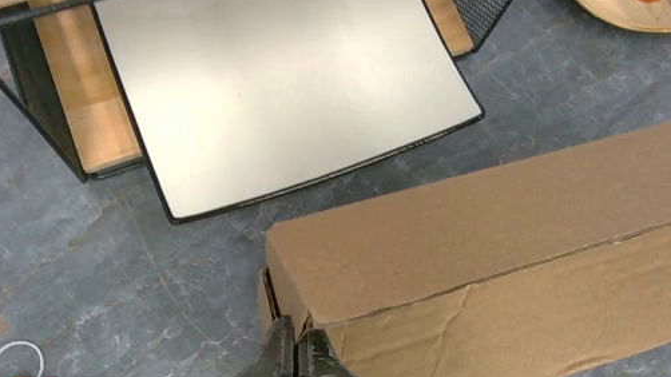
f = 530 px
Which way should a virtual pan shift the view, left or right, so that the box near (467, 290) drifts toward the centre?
right
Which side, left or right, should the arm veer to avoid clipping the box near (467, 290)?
left
